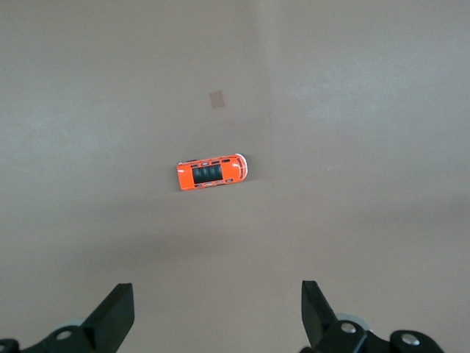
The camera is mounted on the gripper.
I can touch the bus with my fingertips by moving 3.4 cm to the left, 4.5 cm up and 33.0 cm forward.
